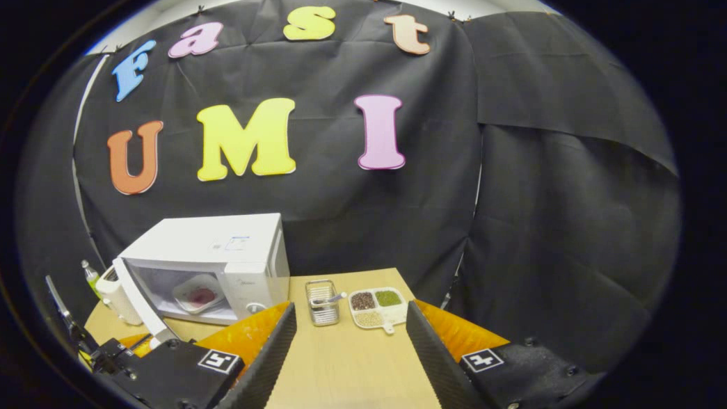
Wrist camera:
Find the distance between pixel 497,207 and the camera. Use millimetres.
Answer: 789mm, roughly.
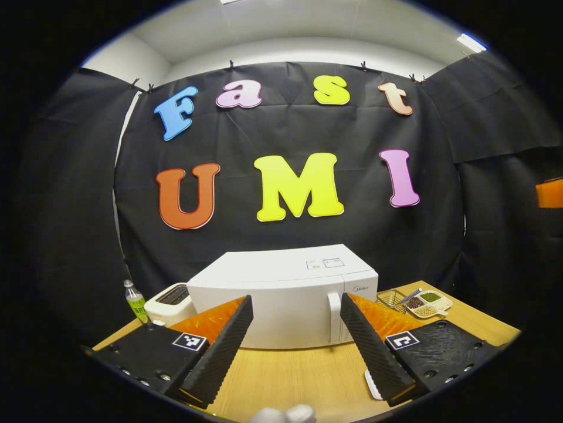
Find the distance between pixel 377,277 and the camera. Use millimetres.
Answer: 299mm, roughly.
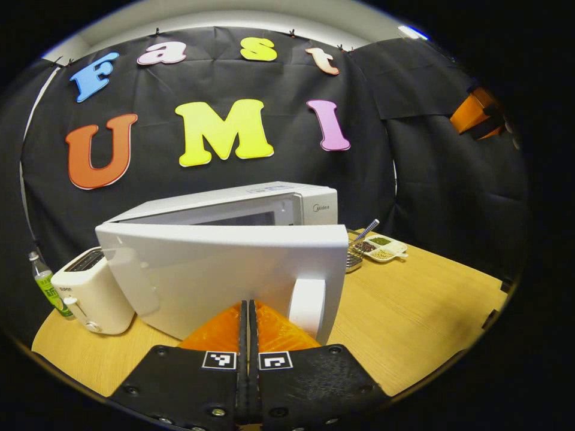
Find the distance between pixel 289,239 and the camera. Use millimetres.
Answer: 127mm, roughly.
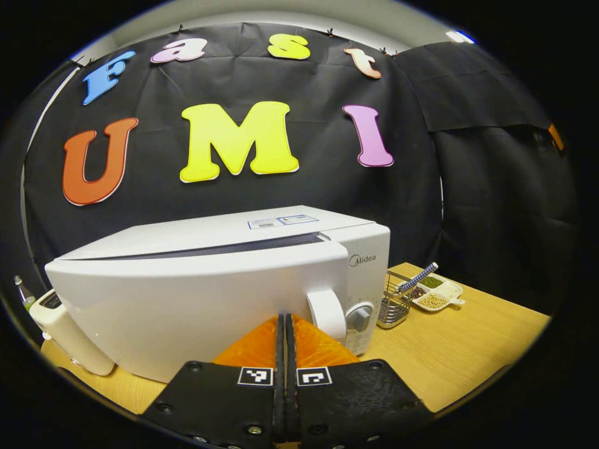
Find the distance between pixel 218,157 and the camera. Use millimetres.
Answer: 506mm, roughly.
